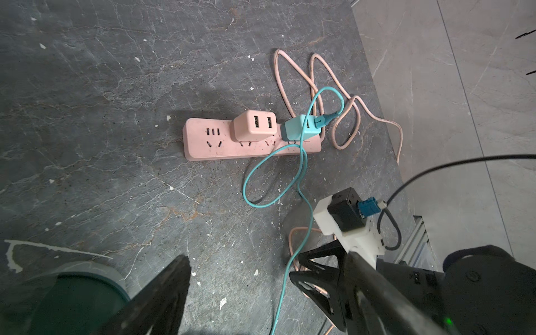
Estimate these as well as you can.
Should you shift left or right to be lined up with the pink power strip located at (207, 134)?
left
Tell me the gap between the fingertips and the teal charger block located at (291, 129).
roughly 19.8 cm
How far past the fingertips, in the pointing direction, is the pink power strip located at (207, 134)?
roughly 14.6 cm
